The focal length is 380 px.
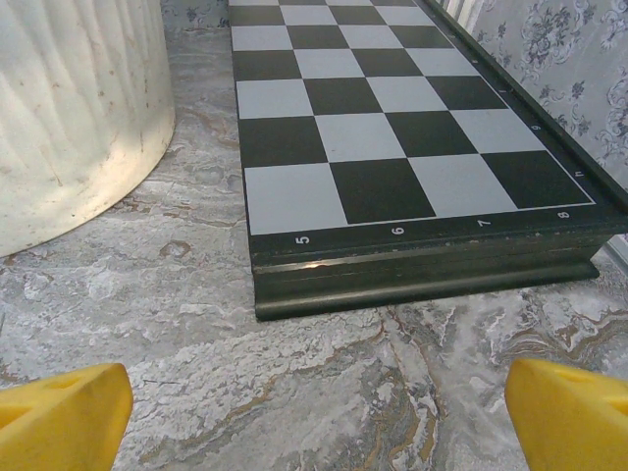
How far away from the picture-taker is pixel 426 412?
151mm

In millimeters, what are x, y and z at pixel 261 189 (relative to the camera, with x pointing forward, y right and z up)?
(168, -24, 20)

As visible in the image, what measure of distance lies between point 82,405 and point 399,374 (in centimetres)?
12.0

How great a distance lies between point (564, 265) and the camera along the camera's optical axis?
0.624 ft

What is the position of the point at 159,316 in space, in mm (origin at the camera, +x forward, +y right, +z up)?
(168, -69, -35)

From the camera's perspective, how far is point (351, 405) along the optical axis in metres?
0.15

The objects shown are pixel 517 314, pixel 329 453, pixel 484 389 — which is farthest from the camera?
pixel 517 314

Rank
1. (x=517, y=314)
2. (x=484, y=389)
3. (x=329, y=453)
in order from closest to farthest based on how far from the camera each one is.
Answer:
(x=329, y=453) → (x=484, y=389) → (x=517, y=314)

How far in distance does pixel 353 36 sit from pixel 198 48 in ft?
0.46

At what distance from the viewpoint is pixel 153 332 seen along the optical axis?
16.3 centimetres

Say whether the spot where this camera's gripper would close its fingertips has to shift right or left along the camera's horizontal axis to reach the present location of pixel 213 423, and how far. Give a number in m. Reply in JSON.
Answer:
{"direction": "left", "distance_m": 0.039}

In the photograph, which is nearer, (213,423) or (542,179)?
(213,423)

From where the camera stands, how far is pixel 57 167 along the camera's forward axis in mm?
166

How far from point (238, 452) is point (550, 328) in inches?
5.90

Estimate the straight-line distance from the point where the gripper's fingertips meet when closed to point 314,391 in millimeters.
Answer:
66

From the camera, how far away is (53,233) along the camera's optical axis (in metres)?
0.19

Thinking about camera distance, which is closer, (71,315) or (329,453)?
(329,453)

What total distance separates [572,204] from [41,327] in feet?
0.79

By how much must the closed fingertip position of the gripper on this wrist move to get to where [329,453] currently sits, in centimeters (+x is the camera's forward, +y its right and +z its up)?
(4.6, 0.4, -4.4)

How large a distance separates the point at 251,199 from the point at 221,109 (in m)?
0.14

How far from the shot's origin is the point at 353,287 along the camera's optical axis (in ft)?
0.55

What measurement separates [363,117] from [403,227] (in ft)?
0.26

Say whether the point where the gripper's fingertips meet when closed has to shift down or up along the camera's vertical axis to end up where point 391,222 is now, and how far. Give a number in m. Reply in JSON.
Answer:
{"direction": "up", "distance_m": 0.041}

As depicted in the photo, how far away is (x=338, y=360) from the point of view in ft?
0.53

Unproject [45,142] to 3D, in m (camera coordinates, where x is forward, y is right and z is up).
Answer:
(0.156, -0.111, 0.038)

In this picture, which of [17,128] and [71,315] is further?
[71,315]

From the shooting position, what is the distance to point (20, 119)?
0.14 m
